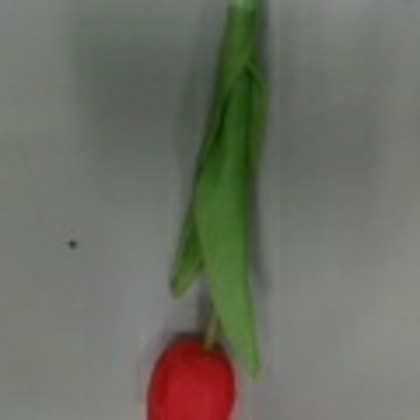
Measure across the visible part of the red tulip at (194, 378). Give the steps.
Physical size ~ 3.1 cm
Opposite edges: (152, 378), (232, 378)
Size in pixels = 232 - 152 = 80 px
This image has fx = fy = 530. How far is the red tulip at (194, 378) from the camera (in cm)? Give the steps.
Distance = focal length * physical size / size in pixels = 530 * 3.1 / 80 = 20.5 cm
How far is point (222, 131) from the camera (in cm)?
16.3
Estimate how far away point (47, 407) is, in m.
0.24
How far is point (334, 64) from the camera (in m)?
0.17
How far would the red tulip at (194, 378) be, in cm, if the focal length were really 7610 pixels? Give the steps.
Distance = focal length * physical size / size in pixels = 7610 * 3.1 / 80 = 294.9 cm
